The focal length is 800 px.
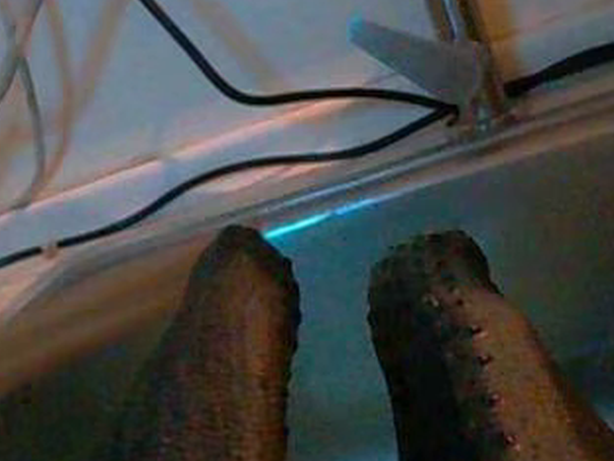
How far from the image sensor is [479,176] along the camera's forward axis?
1.300ft

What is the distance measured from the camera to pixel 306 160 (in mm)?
471

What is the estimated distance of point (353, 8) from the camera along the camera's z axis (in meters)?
0.450

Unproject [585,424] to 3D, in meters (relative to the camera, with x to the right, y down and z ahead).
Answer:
(0.023, 0.016, 0.067)

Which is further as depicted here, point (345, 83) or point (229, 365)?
point (345, 83)

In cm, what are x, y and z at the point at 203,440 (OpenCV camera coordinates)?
(-0.8, 1.7, 6.3)

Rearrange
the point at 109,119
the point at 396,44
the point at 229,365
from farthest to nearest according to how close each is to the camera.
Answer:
the point at 109,119
the point at 396,44
the point at 229,365

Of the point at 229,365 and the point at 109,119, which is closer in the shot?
the point at 229,365

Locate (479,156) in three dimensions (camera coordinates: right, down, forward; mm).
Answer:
(87, -38, 398)

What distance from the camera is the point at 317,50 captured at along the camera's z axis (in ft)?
1.519

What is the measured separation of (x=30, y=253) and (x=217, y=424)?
18.90 inches

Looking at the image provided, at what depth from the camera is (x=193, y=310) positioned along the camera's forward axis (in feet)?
0.275

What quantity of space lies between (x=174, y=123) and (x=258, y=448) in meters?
0.444

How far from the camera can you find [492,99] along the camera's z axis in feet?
1.368

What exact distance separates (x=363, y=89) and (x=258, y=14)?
0.250ft

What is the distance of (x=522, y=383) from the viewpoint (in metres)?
0.069

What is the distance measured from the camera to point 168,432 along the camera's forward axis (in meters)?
0.064

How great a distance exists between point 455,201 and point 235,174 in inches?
5.73

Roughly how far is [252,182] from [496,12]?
0.174 metres

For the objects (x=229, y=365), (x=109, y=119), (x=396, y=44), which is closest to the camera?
(x=229, y=365)

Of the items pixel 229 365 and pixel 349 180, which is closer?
pixel 229 365

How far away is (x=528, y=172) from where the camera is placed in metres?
0.391
